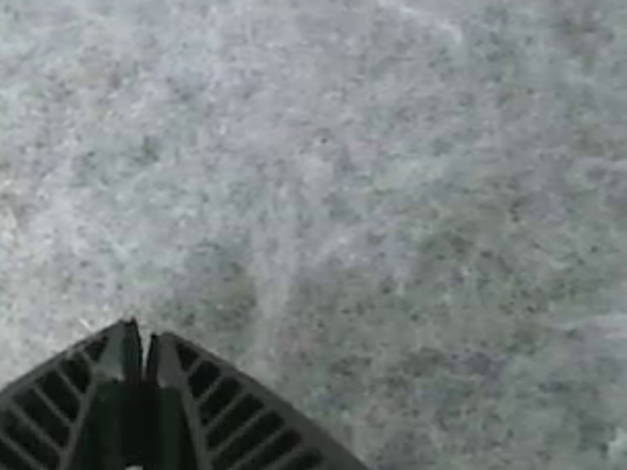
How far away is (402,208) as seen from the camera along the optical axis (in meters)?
0.146

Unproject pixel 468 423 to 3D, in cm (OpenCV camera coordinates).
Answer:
(2.2, 2.7, 13.8)

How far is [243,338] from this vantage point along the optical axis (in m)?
0.142

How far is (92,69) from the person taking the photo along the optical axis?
0.499 ft

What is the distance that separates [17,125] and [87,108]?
12 millimetres

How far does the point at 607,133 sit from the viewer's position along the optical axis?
14.8 cm

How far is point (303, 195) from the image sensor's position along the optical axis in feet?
0.481

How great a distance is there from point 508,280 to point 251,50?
54 mm

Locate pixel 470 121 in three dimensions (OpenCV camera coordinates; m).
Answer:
(0.024, -0.018, 0.149)

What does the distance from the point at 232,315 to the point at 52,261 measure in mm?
30

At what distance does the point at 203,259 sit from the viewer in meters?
0.145

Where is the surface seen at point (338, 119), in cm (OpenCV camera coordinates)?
(0.4, -1.8, 14.9)

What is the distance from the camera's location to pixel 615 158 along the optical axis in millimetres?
147

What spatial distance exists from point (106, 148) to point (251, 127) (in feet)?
0.078

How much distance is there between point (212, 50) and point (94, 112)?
2.2cm

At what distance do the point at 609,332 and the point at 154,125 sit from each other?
7.6 centimetres

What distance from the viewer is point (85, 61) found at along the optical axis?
153 mm

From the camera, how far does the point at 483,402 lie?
13.9 centimetres
